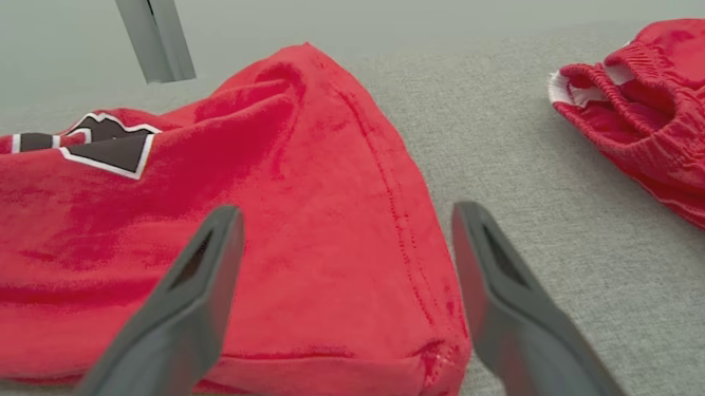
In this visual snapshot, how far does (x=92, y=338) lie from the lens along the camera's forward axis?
0.196m

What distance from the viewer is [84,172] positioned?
218 millimetres

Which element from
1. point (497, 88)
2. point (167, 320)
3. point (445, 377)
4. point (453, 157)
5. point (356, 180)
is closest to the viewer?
point (167, 320)

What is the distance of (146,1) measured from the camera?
2.208 ft

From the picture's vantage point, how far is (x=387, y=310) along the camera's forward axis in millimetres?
184

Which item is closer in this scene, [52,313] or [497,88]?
[52,313]

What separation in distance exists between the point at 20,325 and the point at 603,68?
1.022 feet

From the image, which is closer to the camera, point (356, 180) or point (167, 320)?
point (167, 320)

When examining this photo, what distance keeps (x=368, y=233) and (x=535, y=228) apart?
79 millimetres

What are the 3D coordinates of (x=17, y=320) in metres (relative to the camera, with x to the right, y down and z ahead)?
(-0.135, 0.050, 0.204)

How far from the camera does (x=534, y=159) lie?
27.9cm

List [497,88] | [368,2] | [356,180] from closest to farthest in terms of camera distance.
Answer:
[356,180], [497,88], [368,2]

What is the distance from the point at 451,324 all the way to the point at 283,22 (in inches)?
23.90

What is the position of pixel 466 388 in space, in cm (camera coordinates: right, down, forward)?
(3.9, 6.6, 18.5)

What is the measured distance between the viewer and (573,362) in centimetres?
7.4

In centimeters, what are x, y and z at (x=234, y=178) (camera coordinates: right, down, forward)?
(-6.1, -1.0, 26.4)

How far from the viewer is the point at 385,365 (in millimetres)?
167

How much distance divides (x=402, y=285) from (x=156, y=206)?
12.2 cm

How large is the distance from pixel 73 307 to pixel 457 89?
0.262 metres

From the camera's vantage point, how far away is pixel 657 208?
24.5cm

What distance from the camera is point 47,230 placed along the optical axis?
0.212 m

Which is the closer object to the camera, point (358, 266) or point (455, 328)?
point (455, 328)

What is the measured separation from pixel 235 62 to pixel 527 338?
708 millimetres
